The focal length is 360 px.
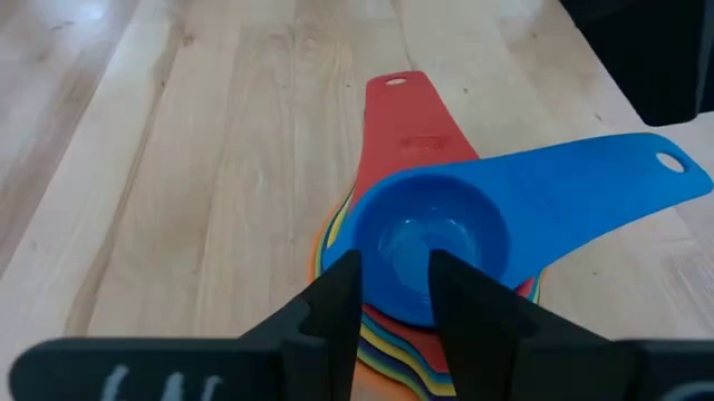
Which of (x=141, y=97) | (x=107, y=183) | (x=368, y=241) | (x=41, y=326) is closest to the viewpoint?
(x=368, y=241)

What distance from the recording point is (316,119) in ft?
0.757

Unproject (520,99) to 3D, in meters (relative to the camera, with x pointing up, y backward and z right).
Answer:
(0.074, -0.256, 0.116)

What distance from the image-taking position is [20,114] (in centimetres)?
21.6

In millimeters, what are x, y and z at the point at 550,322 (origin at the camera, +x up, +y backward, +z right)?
(-21, -62, 34)

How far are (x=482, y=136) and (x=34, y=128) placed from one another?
0.274m

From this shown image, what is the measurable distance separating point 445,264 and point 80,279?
0.548 feet

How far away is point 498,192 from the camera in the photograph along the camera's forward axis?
0.367ft

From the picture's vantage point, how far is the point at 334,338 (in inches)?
2.45

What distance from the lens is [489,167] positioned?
117 mm

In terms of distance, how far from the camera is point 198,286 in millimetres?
165

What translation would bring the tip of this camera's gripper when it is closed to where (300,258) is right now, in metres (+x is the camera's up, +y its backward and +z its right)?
(-0.009, -0.068, -0.039)

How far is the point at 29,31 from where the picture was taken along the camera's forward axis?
10.28 inches

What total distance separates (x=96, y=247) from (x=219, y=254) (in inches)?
2.33

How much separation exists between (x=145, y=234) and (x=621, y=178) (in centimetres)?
20.4

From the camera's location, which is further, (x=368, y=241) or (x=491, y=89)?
(x=491, y=89)

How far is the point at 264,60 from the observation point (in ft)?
0.856

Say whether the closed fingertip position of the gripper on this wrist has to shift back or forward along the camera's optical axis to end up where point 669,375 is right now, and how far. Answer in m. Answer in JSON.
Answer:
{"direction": "back", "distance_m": 0.074}

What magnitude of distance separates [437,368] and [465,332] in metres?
0.030

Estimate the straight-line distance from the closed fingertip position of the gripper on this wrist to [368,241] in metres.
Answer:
0.010

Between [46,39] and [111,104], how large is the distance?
0.307ft

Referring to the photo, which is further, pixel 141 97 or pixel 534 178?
pixel 141 97

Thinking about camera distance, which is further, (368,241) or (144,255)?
(144,255)

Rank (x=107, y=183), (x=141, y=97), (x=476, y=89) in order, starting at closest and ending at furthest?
(x=107, y=183), (x=141, y=97), (x=476, y=89)

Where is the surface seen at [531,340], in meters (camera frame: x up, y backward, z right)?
(-0.022, -0.056, 0.027)

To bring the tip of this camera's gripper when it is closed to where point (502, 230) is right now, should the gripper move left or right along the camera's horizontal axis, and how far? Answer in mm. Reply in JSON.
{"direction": "right", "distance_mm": 32}

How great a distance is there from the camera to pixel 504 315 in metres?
0.065
